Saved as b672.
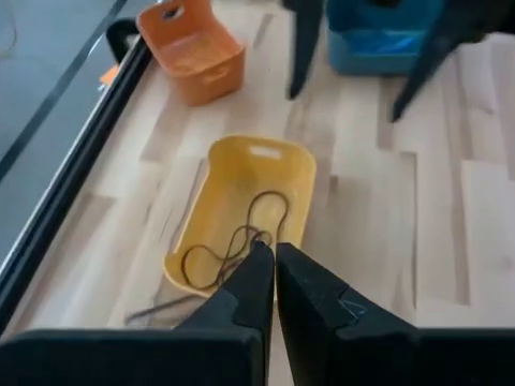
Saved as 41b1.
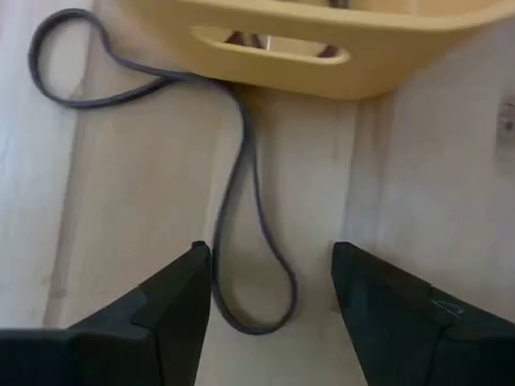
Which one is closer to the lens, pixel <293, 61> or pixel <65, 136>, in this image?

pixel <293, 61>

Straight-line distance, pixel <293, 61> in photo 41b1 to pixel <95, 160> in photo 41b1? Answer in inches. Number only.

3.0

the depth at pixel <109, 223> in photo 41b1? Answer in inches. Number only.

4.5

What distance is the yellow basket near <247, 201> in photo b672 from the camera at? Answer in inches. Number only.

14.2

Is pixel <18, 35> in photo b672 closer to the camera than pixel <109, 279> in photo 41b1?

no

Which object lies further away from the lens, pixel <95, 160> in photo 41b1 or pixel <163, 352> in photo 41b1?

pixel <95, 160> in photo 41b1

